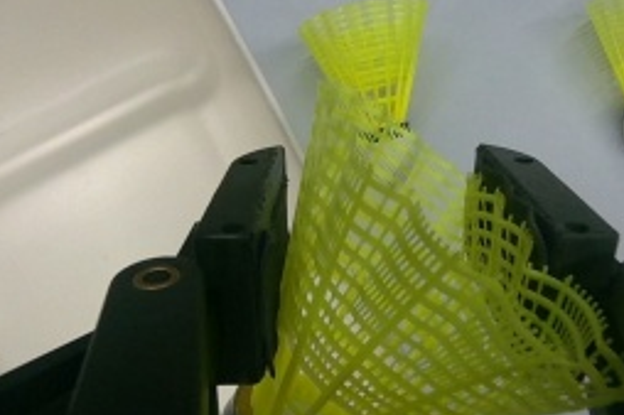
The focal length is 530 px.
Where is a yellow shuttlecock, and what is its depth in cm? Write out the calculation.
Location: (359, 35)
Edge pixels: (306, 40), (417, 60)
Span in pixels = sqrt((417 - 306)**2 + (60 - 40)**2) = 113 px
Physical span ~ 5.3 cm
Distance from the camera = focal length * physical span / span in pixels = 530 * 5.3 / 113 = 24.9 cm
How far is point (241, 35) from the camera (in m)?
0.290
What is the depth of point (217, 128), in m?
0.280
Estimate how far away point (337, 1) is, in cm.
29.3
